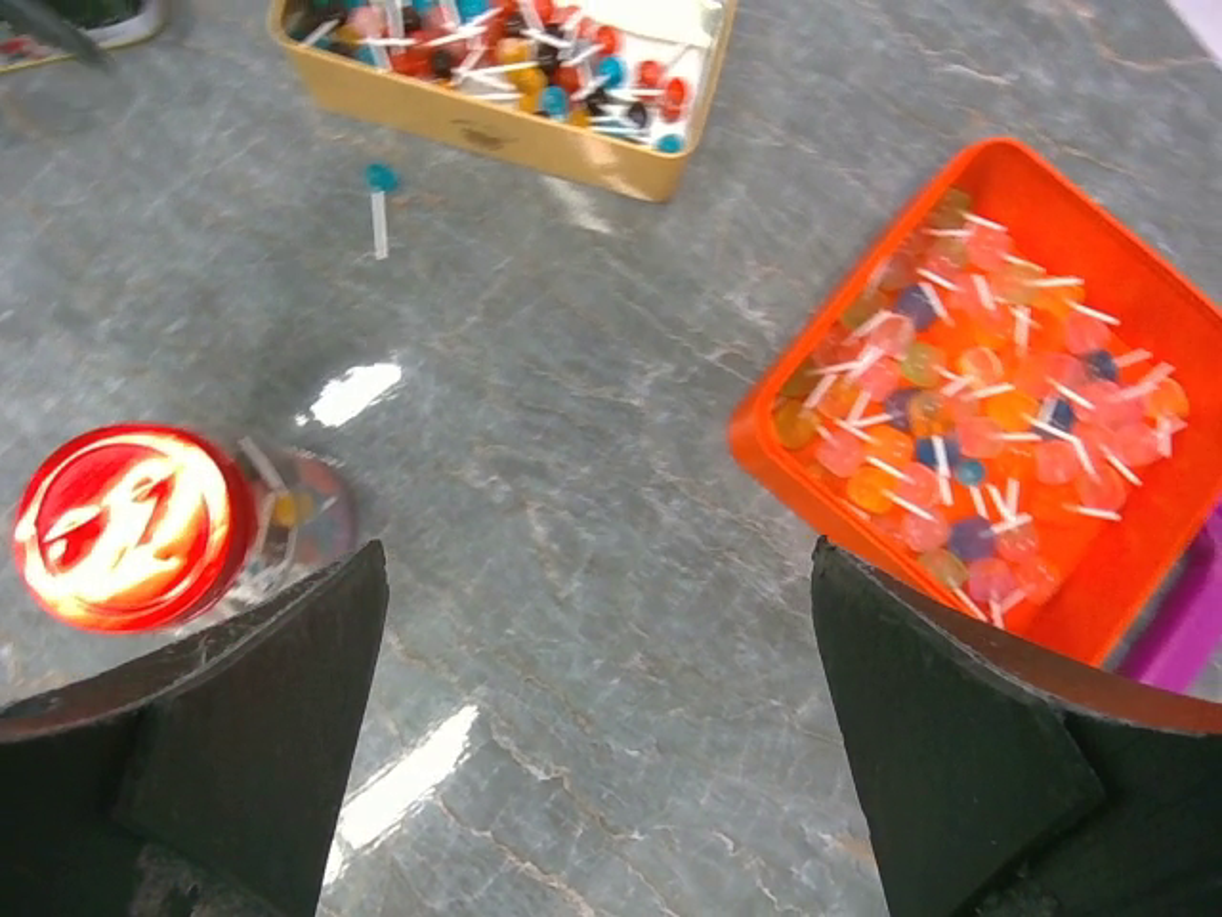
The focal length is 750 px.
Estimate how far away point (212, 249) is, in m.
0.36
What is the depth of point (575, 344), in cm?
36.7
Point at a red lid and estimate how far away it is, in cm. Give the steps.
Position in the image: (134, 533)
Endpoints: (133, 425), (133, 629)
Apparent size = 629 − 425 = 204 px
Physical size ≈ 6.1 cm
Depth = focal length × physical size ÷ apparent size = 750 × 6.1 ÷ 204 = 22.4 cm
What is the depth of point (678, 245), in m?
0.38
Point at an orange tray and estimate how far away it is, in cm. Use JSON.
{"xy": [1062, 230], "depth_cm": 35.7}
